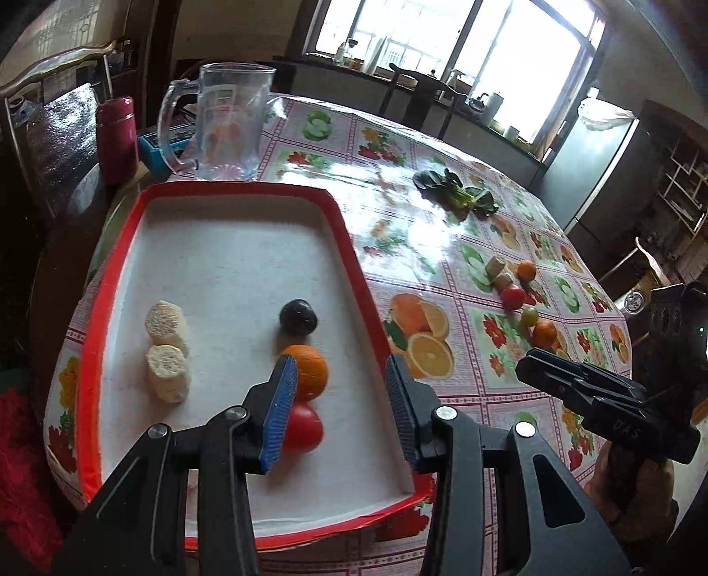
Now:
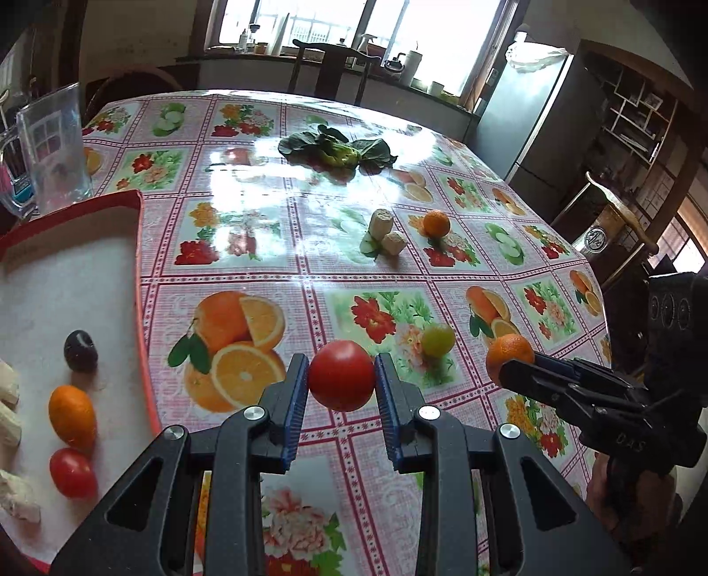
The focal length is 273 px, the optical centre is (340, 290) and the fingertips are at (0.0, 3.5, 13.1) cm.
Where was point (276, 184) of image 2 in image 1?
[419, 214]
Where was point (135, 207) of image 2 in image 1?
[320, 204]
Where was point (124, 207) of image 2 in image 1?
[306, 200]
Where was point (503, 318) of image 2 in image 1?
[563, 349]
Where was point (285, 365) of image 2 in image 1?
[452, 352]
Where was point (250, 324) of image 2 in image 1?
[428, 321]
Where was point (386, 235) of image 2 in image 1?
[500, 275]
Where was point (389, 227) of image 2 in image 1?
[501, 269]
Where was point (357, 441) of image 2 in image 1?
[490, 407]
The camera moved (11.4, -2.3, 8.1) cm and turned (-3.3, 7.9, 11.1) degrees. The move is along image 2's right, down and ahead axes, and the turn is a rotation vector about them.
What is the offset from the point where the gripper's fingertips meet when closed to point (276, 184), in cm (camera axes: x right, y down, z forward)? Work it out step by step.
Match in image 1: (419, 214)
Lens distortion: too large to triangulate
Estimated depth ≈ 29.8 cm
Right of the camera ≈ -7.5 cm
Down from the camera ≈ -12.5 cm
Offset = (right, down, depth) - fingertips = (-7.5, -12.5, 29.8) - (0.0, 3.5, 13.1) = (-7.5, -16.0, 16.7) cm
Between the fingers? no
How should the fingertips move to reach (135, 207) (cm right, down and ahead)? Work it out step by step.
Match in image 1: (320, 204)
Lens distortion: too large to triangulate
Estimated depth ≈ 19.8 cm
Right of the camera ≈ -19.6 cm
Down from the camera ≈ -7.9 cm
Offset = (right, down, depth) - fingertips = (-19.6, -7.9, 19.8) - (0.0, 3.5, 13.1) = (-19.6, -11.4, 6.7) cm
Between the fingers? no
